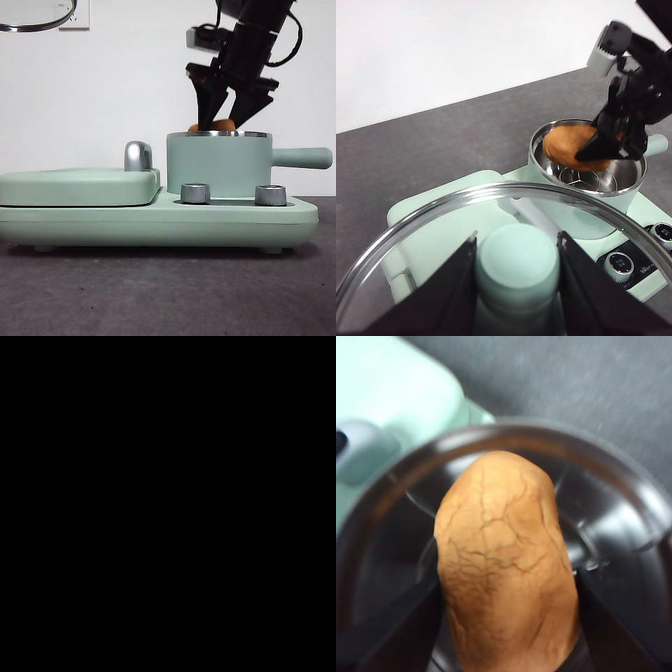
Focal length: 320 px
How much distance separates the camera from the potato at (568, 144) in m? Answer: 0.425
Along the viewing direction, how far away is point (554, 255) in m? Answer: 0.105
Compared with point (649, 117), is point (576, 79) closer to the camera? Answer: no
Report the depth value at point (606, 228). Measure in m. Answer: 0.408
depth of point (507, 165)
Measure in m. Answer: 0.608
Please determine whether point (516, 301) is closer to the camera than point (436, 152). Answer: yes
